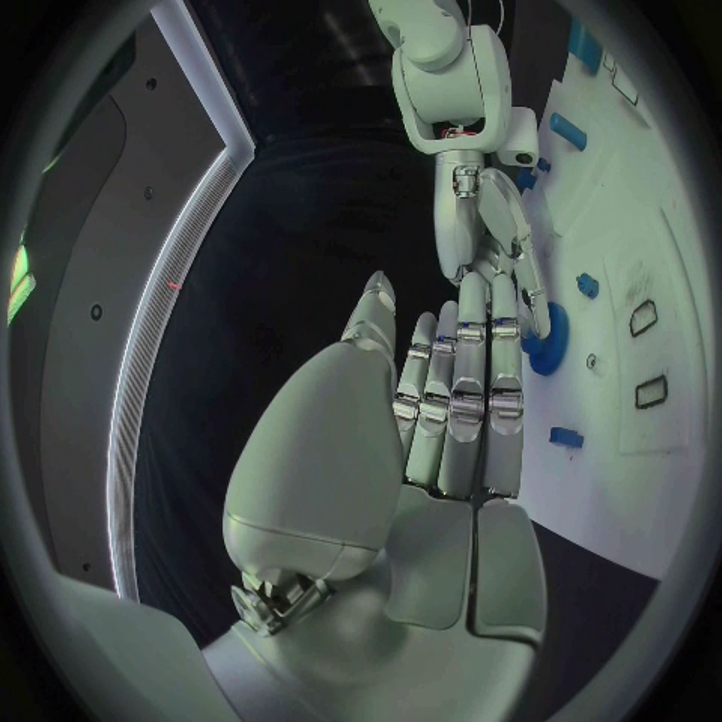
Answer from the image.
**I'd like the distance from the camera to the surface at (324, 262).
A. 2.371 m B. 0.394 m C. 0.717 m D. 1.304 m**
C.

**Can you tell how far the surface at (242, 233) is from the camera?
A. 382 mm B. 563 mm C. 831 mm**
C.

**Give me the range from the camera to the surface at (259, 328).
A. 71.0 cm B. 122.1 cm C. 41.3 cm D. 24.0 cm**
A.

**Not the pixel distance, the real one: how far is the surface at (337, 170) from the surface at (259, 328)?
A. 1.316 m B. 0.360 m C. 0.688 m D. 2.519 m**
C.

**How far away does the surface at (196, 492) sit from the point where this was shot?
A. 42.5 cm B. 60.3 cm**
B.

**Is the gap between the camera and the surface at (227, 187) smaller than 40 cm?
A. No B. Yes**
A.

